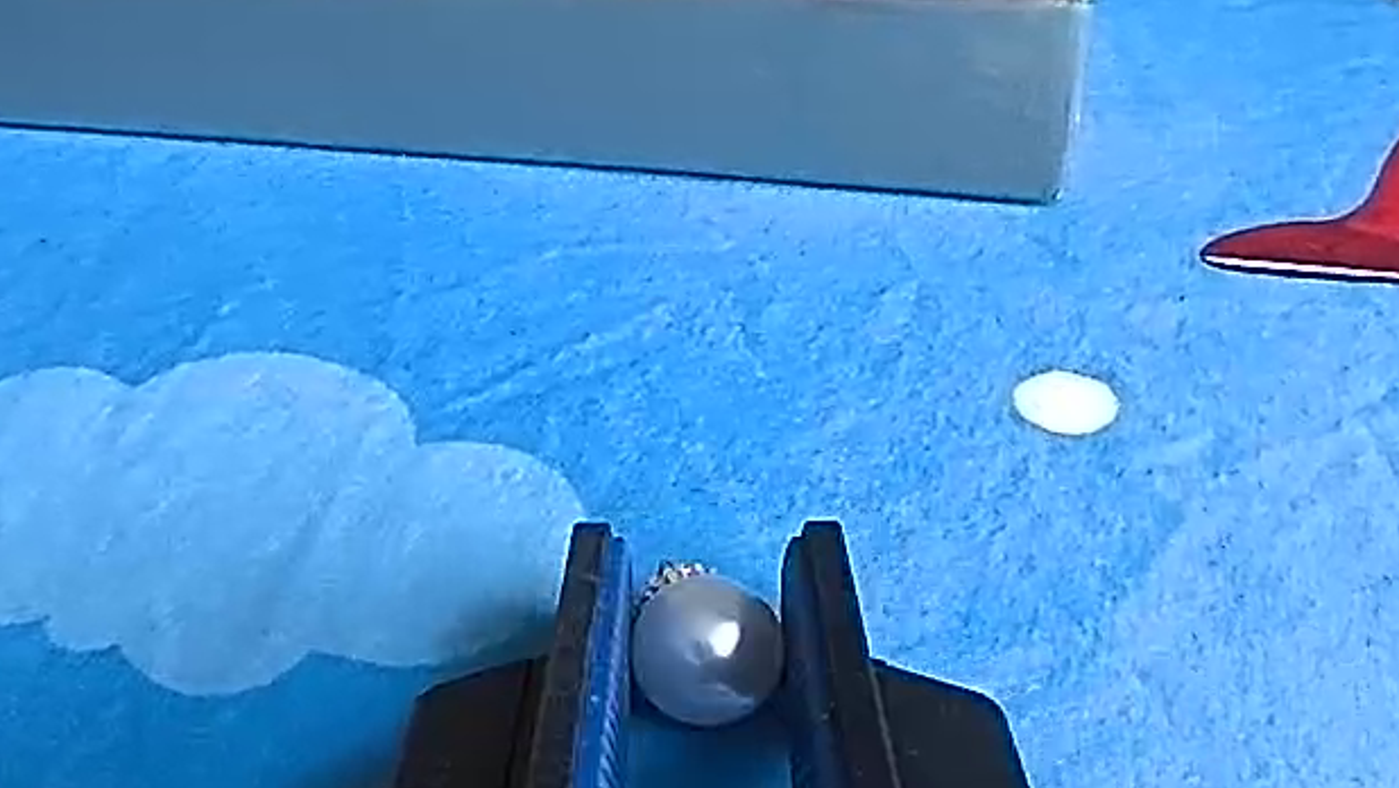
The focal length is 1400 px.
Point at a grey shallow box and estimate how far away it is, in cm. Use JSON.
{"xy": [902, 82], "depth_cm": 19.9}
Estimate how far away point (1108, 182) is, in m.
0.215
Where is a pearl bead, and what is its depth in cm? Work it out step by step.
Location: (700, 635)
Opposite edges: (672, 717), (737, 587)
Span in the image = sqrt((737 - 672)^2 + (717 - 587)^2) = 145 px
True span ≈ 1.3 cm
Depth = focal length * true span / span in the image = 1400 * 1.3 / 145 = 12.6 cm
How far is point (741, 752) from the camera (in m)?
0.120
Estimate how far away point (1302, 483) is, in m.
0.151
